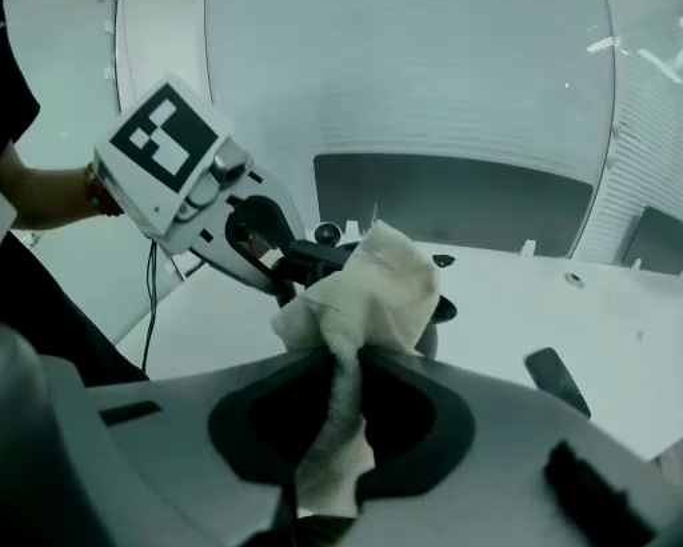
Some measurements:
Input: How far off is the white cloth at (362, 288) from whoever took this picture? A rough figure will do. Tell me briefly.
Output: The white cloth at (362, 288) sits about 0.11 metres away.
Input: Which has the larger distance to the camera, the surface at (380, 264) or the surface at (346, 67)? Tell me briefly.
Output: the surface at (346, 67)
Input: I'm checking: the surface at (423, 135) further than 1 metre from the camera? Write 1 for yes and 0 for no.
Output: 0
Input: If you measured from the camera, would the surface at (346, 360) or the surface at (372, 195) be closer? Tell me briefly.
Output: That's the surface at (346, 360).
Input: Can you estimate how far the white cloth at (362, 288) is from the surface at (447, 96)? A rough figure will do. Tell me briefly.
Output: They're about 0.54 metres apart.
